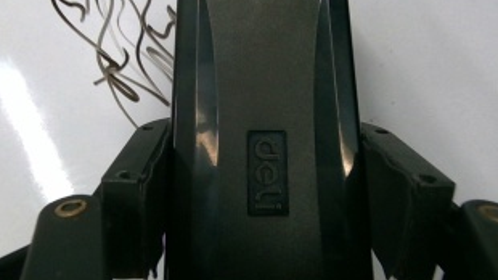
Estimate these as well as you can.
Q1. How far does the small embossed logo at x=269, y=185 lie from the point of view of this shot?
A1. roughly 7.5 centimeters

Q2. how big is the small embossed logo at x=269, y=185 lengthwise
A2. roughly 1.8 centimeters

